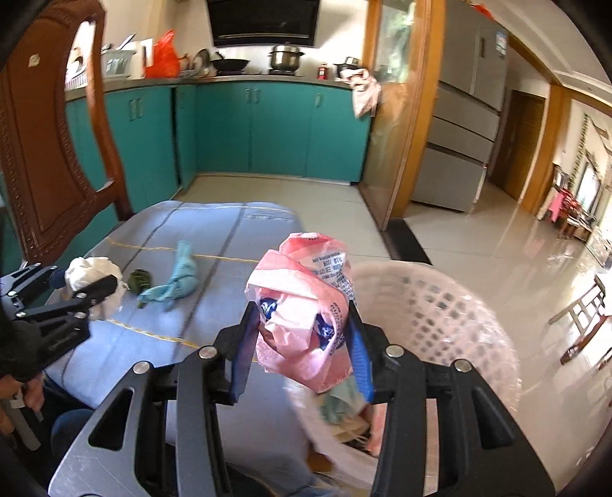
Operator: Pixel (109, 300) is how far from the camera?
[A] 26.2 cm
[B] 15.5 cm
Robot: [B] 15.5 cm
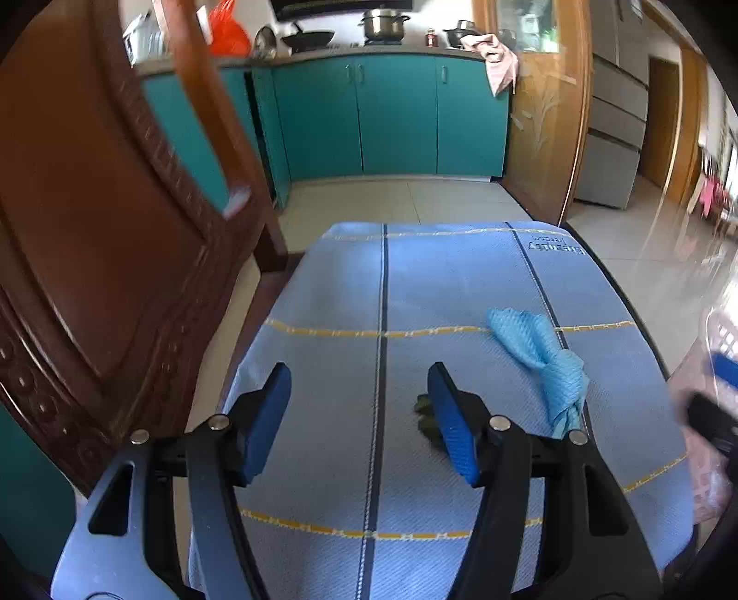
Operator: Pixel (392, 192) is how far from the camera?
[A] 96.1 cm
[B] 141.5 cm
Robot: [B] 141.5 cm
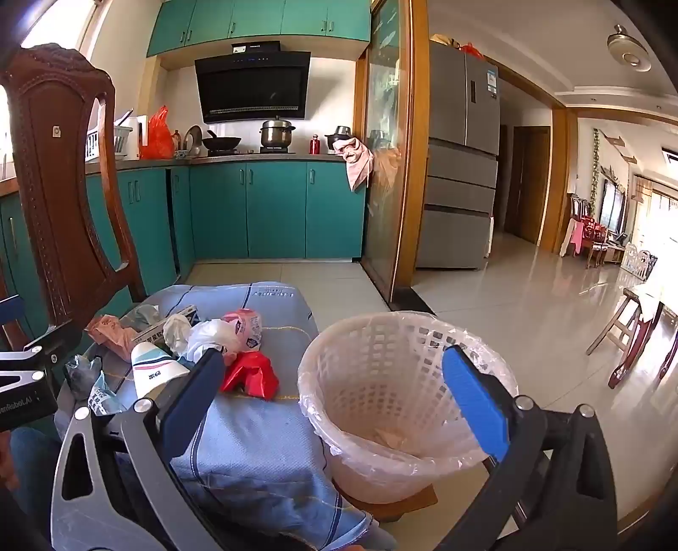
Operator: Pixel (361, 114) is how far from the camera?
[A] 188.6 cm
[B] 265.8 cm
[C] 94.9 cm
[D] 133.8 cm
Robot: [A] 188.6 cm
